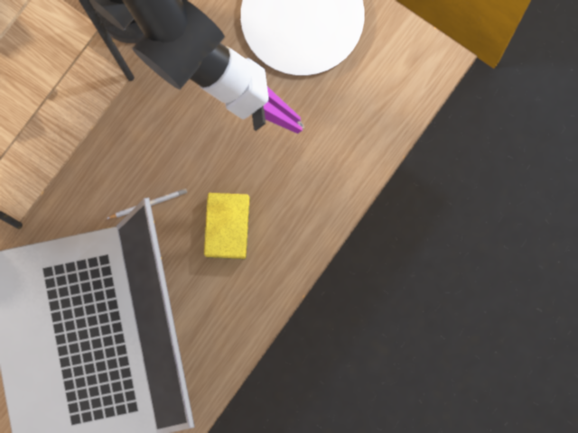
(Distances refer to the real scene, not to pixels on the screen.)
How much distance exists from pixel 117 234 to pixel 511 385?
1.00 metres

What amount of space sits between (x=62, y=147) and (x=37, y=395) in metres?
0.41

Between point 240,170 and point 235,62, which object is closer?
point 235,62

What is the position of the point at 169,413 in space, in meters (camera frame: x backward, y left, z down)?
(-2.050, 0.185, 0.306)

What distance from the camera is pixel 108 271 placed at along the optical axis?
218.7 cm

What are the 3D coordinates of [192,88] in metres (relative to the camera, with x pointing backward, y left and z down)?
(-2.239, 0.163, -0.216)

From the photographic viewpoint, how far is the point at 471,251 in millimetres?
2812

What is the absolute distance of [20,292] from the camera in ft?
7.18

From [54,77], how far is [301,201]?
0.49m

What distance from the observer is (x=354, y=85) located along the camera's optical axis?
7.324ft

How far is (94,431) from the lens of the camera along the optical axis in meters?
2.15

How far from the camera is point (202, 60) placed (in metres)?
1.89

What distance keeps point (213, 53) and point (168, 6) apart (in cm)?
11.0

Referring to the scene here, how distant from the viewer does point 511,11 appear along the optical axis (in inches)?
97.61

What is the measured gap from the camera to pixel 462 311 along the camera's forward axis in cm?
279.5

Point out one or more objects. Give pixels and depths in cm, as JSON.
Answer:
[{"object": "pencil", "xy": [152, 201], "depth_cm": 220.7}, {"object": "sponge", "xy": [227, 225], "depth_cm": 217.6}]

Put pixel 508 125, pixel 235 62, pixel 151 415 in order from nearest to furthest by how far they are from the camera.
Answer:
1. pixel 235 62
2. pixel 151 415
3. pixel 508 125
